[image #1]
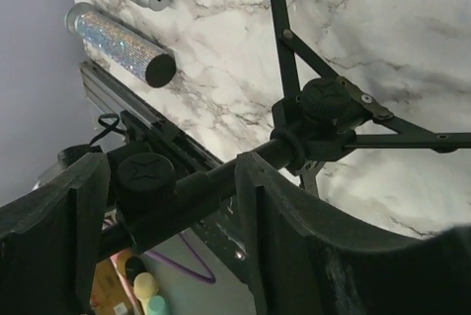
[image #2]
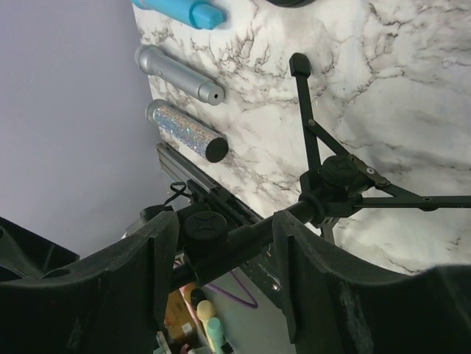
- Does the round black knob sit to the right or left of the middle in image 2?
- right
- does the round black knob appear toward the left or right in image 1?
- right
